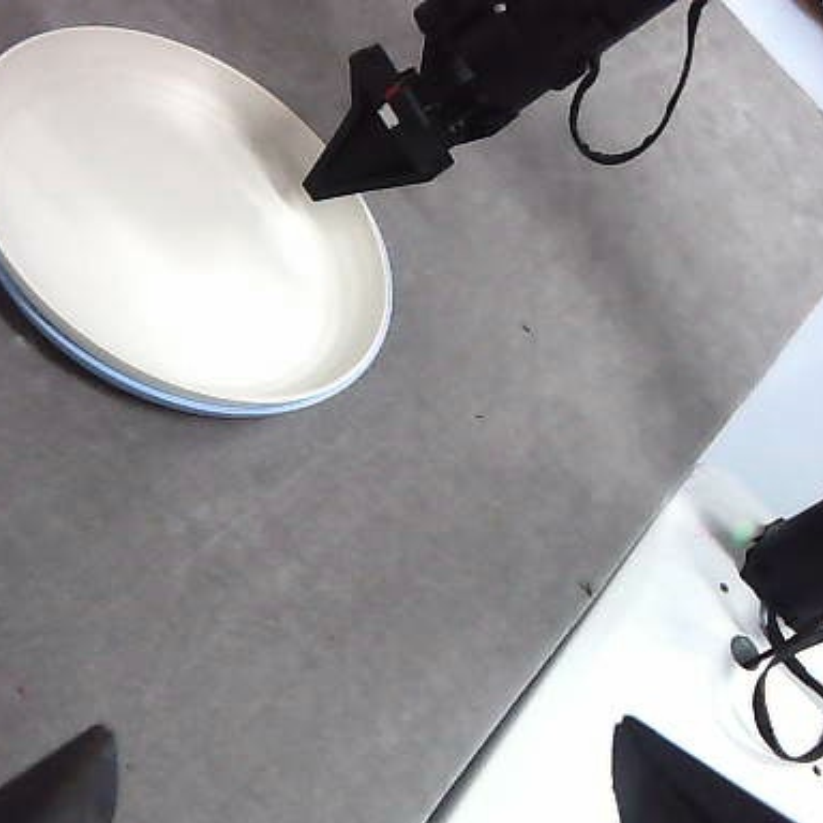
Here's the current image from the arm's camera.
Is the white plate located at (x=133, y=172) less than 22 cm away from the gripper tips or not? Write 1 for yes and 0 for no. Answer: 0
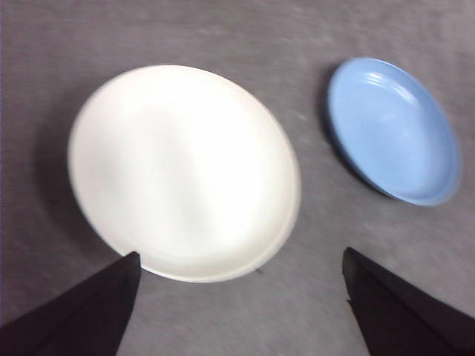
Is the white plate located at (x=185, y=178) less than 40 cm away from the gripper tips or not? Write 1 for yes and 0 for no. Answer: 1
